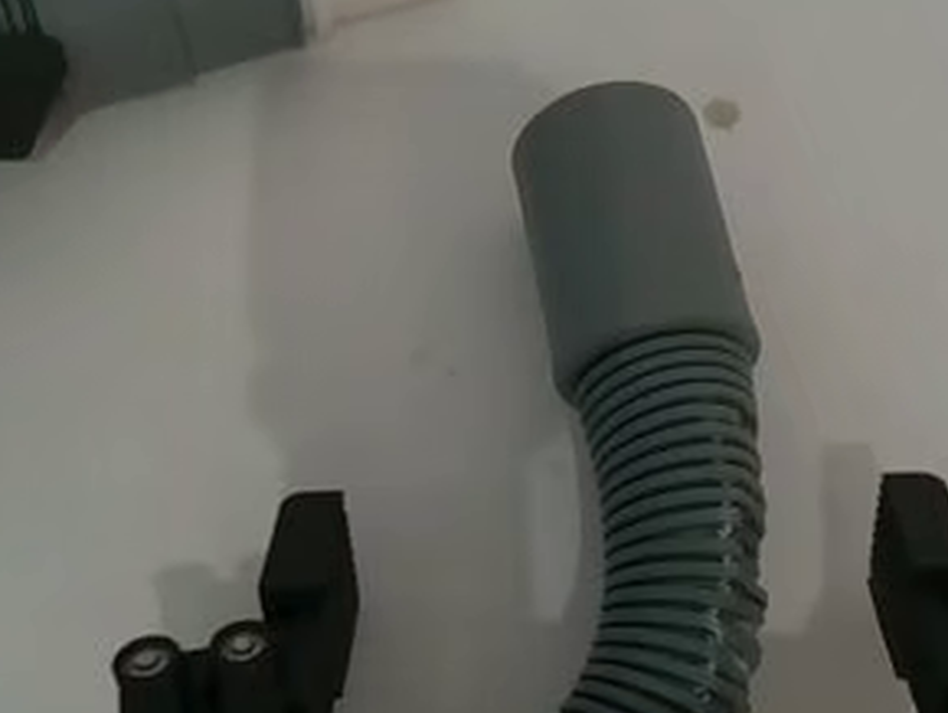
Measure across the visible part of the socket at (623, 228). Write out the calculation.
Real size: about 2.2 cm
Endpoints: (531, 248), (720, 208)
Size in pixels = sqrt((720 - 531)^2 + (248 - 208)^2) = 193 px
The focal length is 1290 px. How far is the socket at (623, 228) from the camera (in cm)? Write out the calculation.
Depth = focal length * real size / size in pixels = 1290 * 2.2 / 193 = 14.7 cm
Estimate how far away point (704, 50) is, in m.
0.174
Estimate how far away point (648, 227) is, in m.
0.141
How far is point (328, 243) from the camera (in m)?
0.167
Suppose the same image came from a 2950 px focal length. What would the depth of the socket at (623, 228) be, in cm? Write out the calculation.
Depth = focal length * real size / size in pixels = 2950 * 2.2 / 193 = 33.6 cm
